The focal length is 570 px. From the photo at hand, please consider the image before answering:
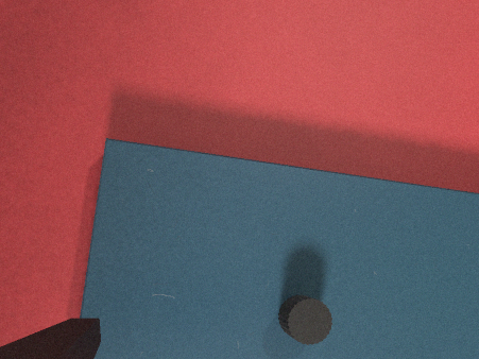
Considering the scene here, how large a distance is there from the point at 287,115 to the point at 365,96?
4.1cm

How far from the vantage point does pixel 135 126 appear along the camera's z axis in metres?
0.264

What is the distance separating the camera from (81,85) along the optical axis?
0.263 meters

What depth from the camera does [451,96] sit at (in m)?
0.288

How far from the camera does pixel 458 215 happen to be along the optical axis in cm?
25.7

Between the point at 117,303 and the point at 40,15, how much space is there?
134 mm

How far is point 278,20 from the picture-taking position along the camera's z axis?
0.280 metres

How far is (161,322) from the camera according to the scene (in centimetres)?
23.3

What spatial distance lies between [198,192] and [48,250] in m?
0.072

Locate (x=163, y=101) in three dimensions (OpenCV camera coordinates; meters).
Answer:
(-0.035, -0.036, 0.267)

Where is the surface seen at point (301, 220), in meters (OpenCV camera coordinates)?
(0.027, 0.018, 0.246)

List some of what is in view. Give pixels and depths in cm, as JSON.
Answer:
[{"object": "cap", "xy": [305, 318], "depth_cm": 22.3}, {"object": "box", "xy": [273, 240], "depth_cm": 24.4}]

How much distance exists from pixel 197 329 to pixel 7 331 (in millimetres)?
82

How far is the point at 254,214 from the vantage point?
0.800 feet

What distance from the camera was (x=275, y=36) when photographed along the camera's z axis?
27.9cm
